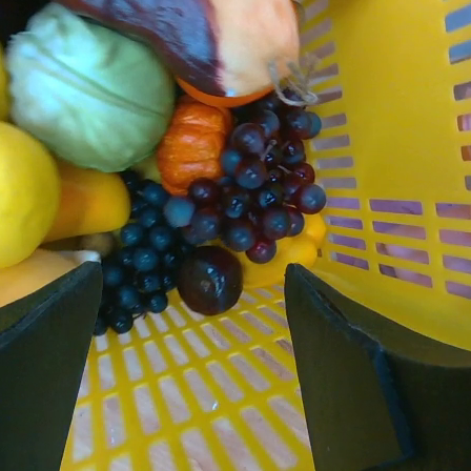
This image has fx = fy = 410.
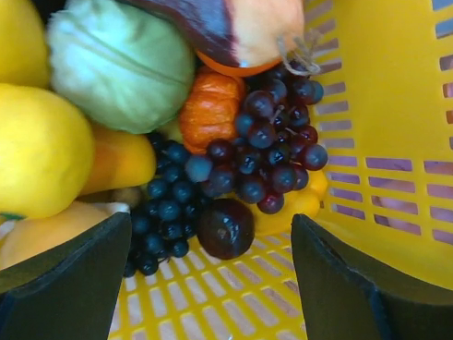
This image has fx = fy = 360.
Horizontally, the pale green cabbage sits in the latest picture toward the left.
